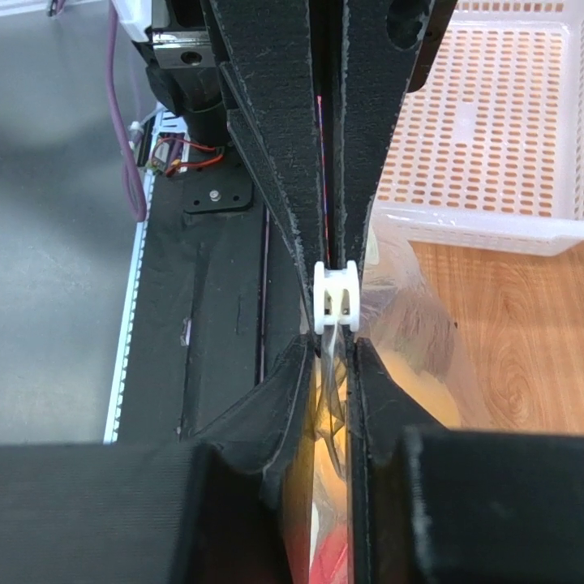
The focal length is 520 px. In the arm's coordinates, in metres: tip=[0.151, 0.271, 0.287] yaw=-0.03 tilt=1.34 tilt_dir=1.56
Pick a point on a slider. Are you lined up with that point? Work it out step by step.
Slider: at (337, 296)
Spot straight below the gripper: (326, 350)
Offset right in the image ≈ 0.006 m
Offset up in the image ≈ 0.001 m
Image right, in the arm's axes = (cos(yaw), sin(yaw)) = (cos(-0.03), sin(-0.03)) = (1.000, -0.030)
Image up, in the arm's axes = (-sin(yaw), cos(yaw)) = (0.030, 1.000)
Move = offset right × image right + offset up × image up = 0.006 × (1.000, -0.030) + 0.001 × (0.030, 1.000) = (0.006, 0.001) m
New position = tip + move = (0.151, 0.271) + (0.006, 0.001) = (0.157, 0.272) m
Length of the move = √(0.006² + 0.001²) = 0.006 m
Lined up (within 0.02 m)? 0.006 < 0.02, so yes
